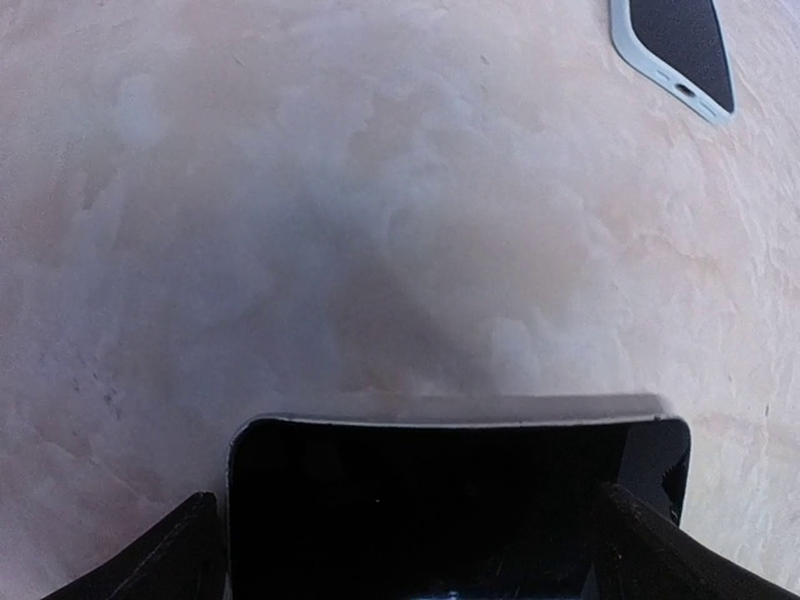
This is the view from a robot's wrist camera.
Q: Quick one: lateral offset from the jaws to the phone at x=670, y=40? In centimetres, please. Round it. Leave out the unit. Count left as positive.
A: -12
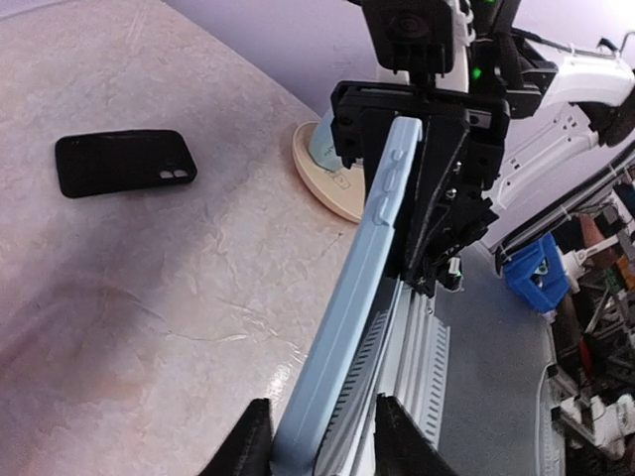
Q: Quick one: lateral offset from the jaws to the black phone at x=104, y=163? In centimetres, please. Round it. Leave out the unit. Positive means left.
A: 21
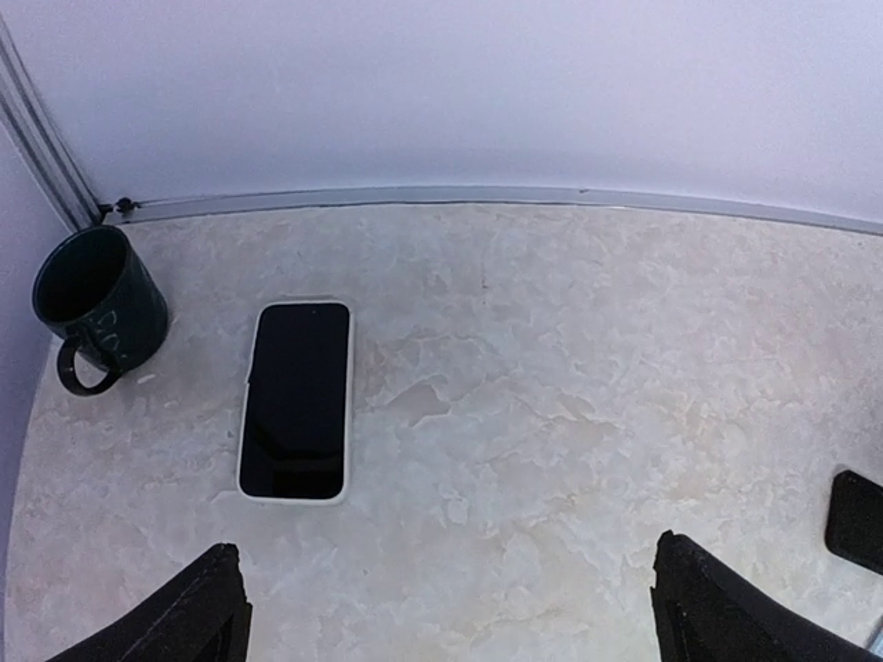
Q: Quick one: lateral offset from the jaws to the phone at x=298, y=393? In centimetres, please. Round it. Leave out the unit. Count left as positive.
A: 10
